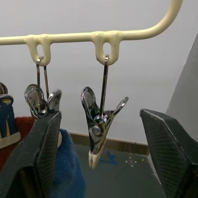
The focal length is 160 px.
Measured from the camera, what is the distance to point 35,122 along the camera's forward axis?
0.293 feet

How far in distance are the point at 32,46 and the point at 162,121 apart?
126 millimetres

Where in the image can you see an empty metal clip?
(97,124)

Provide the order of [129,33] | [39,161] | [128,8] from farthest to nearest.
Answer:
[128,8] → [129,33] → [39,161]

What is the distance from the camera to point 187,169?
0.06 m

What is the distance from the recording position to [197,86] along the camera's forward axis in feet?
2.32

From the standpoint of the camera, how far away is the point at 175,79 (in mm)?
829

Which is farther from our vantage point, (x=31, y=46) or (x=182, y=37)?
(x=182, y=37)

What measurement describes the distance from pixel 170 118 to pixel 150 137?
0.058 feet

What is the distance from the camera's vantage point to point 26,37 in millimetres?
139

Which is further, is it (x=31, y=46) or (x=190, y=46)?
(x=190, y=46)

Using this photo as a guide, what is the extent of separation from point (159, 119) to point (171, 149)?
0.02m

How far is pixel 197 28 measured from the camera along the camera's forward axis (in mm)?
705

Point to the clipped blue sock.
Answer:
(67, 169)

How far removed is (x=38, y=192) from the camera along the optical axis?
0.207 ft

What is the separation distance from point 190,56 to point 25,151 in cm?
84.4

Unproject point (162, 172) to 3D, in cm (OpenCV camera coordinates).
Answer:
(3.1, 3.5, 8.0)

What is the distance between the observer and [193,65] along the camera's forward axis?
734mm

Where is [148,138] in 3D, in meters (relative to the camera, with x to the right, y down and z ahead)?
(0.030, 0.024, 0.102)
